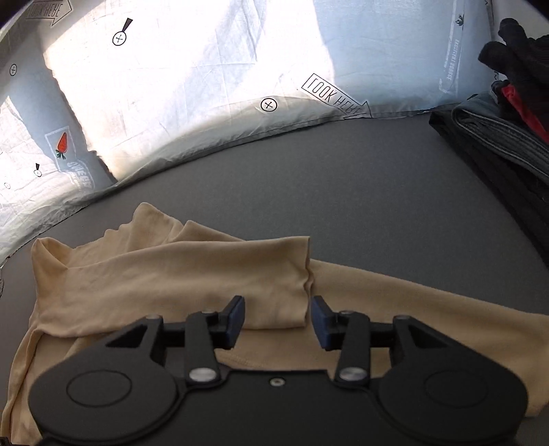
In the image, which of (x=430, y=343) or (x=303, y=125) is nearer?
(x=430, y=343)

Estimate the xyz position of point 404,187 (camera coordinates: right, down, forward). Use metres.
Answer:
(0.144, -0.059, 0.269)

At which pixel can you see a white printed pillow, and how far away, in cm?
(206, 69), 34.5 cm

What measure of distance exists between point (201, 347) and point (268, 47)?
438 millimetres

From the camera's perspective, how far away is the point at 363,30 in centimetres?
30.4

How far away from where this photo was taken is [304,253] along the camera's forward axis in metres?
0.21

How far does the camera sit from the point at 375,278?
192 millimetres

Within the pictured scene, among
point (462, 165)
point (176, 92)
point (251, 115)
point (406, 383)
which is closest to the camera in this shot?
point (406, 383)

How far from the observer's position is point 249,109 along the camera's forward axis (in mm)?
431

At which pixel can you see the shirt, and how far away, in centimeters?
(429, 302), 16.6 centimeters

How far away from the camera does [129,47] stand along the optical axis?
27.6 centimetres

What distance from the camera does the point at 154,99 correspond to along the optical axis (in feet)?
1.19

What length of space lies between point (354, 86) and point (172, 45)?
0.32m

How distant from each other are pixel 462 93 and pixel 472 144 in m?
0.23

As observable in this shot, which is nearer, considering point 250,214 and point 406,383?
point 406,383

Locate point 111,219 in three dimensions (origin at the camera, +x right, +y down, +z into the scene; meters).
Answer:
(-0.311, -0.035, 0.396)

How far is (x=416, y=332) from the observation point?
7.8 cm

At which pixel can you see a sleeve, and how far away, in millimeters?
(189,274), 237 millimeters

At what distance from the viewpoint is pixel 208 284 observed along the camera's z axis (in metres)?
0.22

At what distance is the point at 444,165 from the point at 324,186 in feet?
0.56
